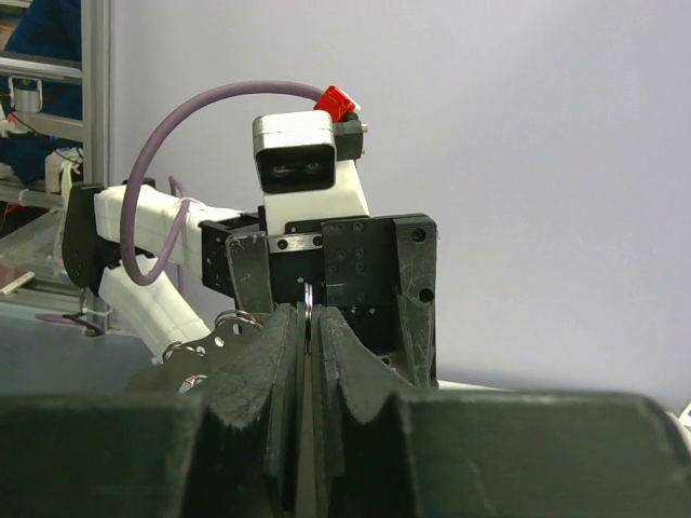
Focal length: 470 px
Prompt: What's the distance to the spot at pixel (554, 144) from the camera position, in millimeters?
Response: 664 mm

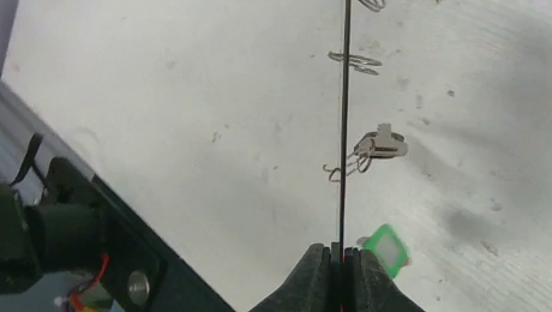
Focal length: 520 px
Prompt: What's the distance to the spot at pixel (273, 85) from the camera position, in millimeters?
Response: 391 mm

